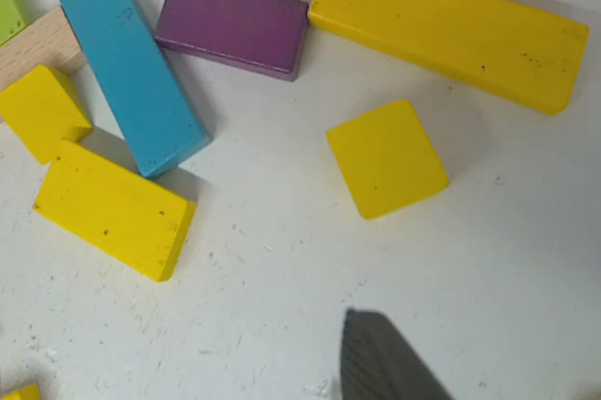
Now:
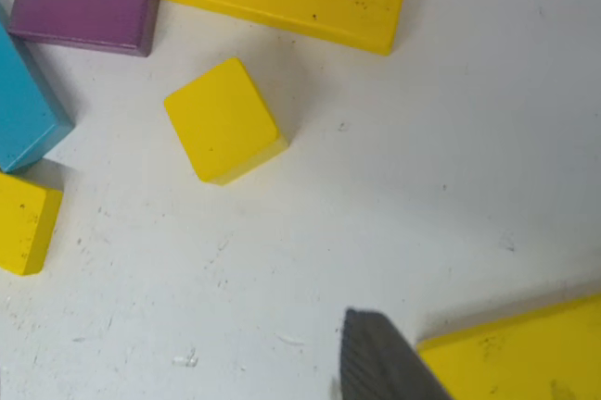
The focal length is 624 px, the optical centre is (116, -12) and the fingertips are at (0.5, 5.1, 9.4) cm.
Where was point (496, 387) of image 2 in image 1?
out of view
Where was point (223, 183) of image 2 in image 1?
[370, 220]
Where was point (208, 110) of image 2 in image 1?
[374, 148]
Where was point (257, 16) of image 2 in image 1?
[417, 58]
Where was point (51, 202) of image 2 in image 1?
[188, 212]
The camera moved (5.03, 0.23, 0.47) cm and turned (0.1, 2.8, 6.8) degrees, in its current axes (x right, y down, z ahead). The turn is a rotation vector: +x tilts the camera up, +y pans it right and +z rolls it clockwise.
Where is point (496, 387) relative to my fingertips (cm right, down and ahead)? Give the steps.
Same point in image 1: out of view, so can't triangulate
Estimated depth ≈ 17.7 cm
Right of the camera ≈ 10.7 cm
Down from the camera ≈ 10.6 cm
Offset = (right, down, depth) − fingertips = (10.7, 10.6, 17.7) − (0.5, 5.1, 9.4) = (10.2, 5.5, 8.3) cm
Between the fingers? no
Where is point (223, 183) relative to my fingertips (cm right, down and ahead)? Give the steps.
Same point in image 1: (370, 220)
Lens distortion: small
With the camera's turn undone = (370, 220) rotated by (-0.1, -2.8, -6.8) degrees = (360, 187)
Parallax in x = 360 − 223 = 137 px
Pixels from centre = 360 − 116 = 244 px
Depth = (focal length × move right − pixels from centre × move ahead) / parallax = (624 × 5.03 − 244 × 0.47) / 137 = (3138.72 − 114.68) / 137 = 3024.04 / 137 = 22.1 cm
Right of the camera ≈ 3.7 cm
Down from the camera ≈ 6.4 cm
Offset = (right, down, depth) − fingertips = (3.7, 6.4, 22.1) − (0.5, 5.1, 9.4) = (3.2, 1.3, 12.7) cm
Between the fingers? no
